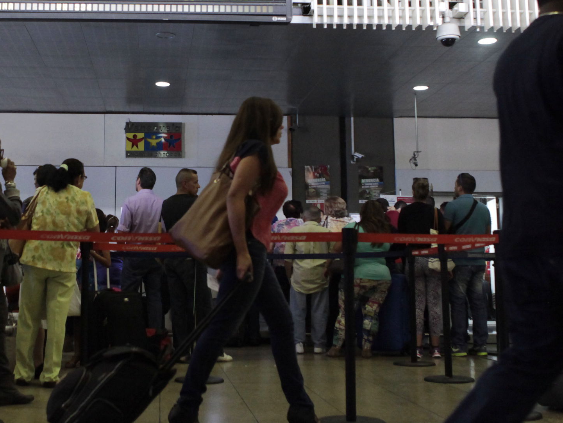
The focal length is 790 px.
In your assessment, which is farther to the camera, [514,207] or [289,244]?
[289,244]

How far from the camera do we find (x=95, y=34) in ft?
23.2

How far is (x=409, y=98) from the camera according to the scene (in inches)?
415

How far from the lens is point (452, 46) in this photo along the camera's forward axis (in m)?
7.84

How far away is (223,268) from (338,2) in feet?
13.4

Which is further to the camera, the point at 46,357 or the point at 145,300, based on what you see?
the point at 145,300

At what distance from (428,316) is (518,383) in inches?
238

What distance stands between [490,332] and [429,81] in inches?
140

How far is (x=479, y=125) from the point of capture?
1216 centimetres

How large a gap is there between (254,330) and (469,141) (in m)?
5.12

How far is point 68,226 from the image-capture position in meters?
5.24

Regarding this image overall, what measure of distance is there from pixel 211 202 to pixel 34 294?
2.26 meters

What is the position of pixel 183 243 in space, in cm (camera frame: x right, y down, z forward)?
(-43, 14, 344)

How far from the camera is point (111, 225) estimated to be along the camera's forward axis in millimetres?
9254

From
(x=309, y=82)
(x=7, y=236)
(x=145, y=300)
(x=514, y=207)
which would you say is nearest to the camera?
(x=514, y=207)

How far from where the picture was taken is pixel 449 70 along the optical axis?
29.4ft

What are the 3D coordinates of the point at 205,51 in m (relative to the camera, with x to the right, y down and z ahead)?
(-0.76, -1.61, 7.88)

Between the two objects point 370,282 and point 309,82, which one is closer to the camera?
point 370,282

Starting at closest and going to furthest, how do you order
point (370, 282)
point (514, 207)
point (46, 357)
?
point (514, 207), point (46, 357), point (370, 282)

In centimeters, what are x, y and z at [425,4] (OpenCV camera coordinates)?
(119, -174, 677)

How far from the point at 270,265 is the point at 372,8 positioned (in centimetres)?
364

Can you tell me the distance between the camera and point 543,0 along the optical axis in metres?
2.30

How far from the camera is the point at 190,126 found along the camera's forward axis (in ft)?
37.2
